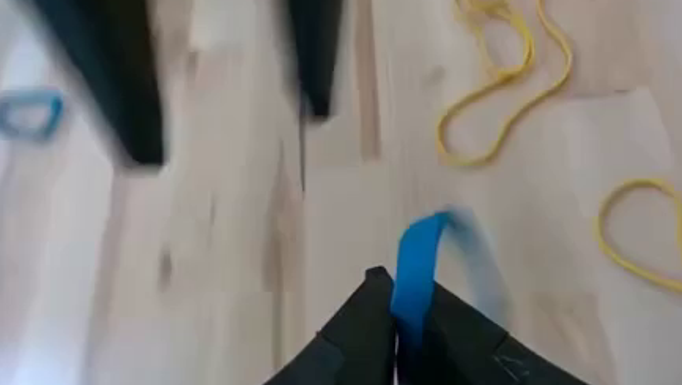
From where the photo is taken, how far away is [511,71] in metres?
0.26

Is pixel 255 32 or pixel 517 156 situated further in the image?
pixel 255 32

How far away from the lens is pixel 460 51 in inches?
10.94

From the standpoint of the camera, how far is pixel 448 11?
292 millimetres

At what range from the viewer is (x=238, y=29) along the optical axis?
343mm

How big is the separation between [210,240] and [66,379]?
0.11 metres

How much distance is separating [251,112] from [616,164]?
0.20 m

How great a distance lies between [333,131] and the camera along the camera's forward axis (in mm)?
284

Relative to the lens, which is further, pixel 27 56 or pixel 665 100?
pixel 27 56

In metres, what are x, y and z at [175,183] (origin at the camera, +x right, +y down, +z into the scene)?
(-0.099, -0.005, 0.306)

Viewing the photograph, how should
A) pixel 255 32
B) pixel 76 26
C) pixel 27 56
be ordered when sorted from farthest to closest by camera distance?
pixel 27 56
pixel 255 32
pixel 76 26

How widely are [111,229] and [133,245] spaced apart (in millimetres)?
22

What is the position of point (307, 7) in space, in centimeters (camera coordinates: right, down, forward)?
(-0.6, -3.1, 8.7)

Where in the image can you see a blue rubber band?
[424,264]

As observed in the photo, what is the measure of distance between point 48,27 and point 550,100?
0.22 meters

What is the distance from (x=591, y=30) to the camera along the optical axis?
0.26 m

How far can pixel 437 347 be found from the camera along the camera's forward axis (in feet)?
0.24

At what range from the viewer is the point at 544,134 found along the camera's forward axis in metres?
0.24
